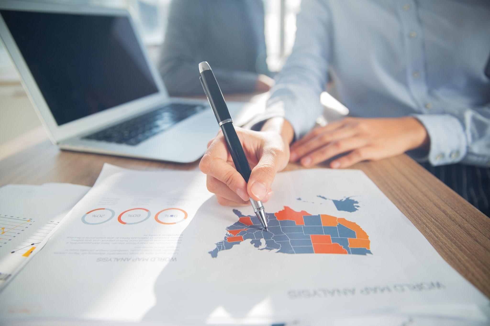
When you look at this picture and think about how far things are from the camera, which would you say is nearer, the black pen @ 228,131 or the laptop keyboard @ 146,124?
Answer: The black pen, it seems.
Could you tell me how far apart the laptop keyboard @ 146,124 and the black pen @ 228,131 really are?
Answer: They're about 19.0 centimetres apart.
